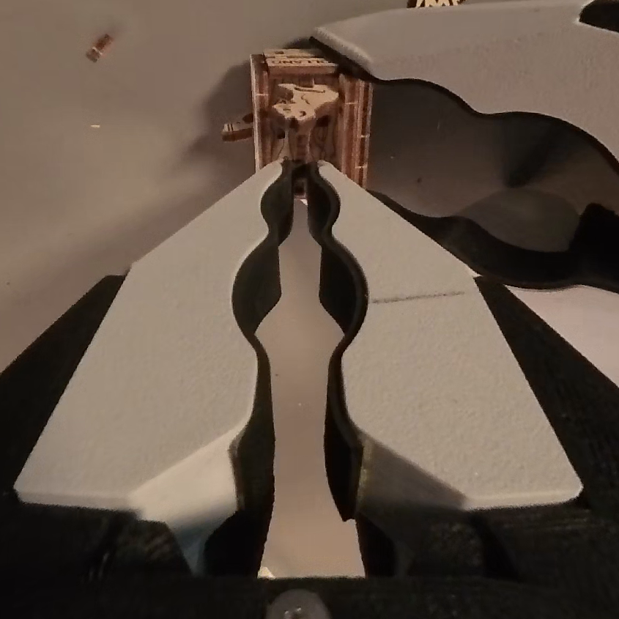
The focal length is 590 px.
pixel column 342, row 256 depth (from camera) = 4.0 inches
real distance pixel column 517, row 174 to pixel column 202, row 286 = 4.8 inches
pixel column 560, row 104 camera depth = 4.3 inches
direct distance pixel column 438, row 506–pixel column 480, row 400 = 0.6 inches
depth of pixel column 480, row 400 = 3.1 inches
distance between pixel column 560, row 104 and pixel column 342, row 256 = 2.1 inches
